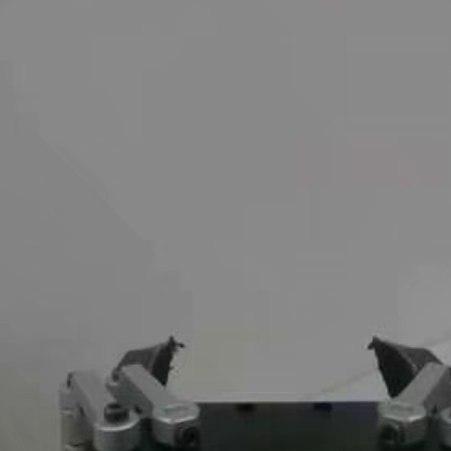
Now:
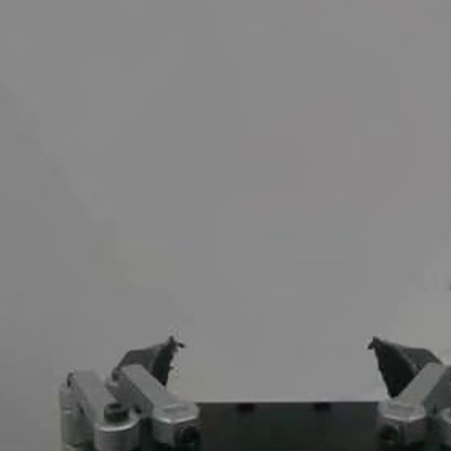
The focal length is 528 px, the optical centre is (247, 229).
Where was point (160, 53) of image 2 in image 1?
[190, 23]
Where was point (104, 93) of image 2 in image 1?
[135, 64]
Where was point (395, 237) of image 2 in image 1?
[426, 208]
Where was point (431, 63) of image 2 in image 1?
out of view
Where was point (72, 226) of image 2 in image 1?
[104, 197]
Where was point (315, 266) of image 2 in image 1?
[345, 237]
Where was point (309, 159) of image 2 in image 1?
[339, 129]
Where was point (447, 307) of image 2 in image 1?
out of view
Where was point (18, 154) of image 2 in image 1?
[50, 126]
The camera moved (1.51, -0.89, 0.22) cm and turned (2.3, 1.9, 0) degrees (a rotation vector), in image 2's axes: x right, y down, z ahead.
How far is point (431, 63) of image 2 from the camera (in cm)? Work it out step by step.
Same point in image 1: out of view, so can't triangulate
Depth by eye: about 62.7 cm
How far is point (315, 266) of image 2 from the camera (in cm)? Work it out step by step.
Same point in image 1: (345, 237)
Lens distortion: small
Corrected for the turn = (345, 237) rotated by (-2.3, -1.9, 0) degrees = (327, 258)
Parallax in x = 327 - 315 = 12 px
Pixels from centre = 327 - 247 = 80 px
Depth = (focal length * move right - pixels from centre * move ahead) / parallax = (528 * 1.51 - 80 * 0.22) / 12 = (797.28 - 17.6) / 12 = 779.68 / 12 = 65.0 cm
